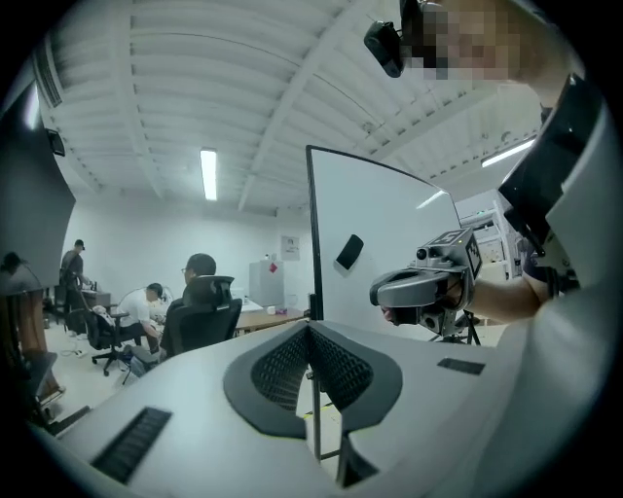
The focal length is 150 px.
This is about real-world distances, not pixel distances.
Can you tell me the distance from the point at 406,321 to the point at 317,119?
206.7 cm

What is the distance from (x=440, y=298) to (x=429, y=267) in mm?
62

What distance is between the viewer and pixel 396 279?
7.82 inches

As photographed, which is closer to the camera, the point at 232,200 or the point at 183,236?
the point at 183,236

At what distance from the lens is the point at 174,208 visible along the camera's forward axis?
2419mm

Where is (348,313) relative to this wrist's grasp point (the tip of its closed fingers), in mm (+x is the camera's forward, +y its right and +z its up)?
(328, 122, -167)

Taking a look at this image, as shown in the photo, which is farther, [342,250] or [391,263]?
[391,263]

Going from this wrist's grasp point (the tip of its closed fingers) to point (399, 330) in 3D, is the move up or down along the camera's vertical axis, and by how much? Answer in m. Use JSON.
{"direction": "down", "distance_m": 0.287}

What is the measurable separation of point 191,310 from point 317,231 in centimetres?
68.4

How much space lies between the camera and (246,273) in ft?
9.899

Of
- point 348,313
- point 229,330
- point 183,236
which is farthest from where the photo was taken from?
point 183,236

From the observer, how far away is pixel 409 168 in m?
2.249

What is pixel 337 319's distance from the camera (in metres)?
0.423

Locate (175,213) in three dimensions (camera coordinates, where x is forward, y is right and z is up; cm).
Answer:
(242.3, -278.4, 67.0)

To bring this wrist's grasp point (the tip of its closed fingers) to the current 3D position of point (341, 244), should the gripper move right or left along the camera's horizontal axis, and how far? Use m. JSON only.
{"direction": "right", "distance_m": 0.100}

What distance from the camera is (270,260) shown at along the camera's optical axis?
275.6cm

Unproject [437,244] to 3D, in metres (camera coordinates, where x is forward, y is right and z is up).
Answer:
(0.191, 0.206, 0.001)

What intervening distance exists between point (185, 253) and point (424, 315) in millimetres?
3478

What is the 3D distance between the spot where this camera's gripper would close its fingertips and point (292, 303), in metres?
3.501

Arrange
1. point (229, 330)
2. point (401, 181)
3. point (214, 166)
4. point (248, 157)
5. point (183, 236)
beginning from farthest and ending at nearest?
point (183, 236) → point (248, 157) → point (214, 166) → point (229, 330) → point (401, 181)

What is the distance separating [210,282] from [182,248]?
8.767 feet

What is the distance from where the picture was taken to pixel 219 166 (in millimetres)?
2030

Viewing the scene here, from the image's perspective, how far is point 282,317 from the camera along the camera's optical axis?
1.569 m

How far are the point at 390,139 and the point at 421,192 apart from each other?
1.633 m

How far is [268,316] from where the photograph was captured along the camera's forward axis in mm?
1607

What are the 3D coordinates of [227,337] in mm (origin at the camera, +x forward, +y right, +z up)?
(787, -526, -601)
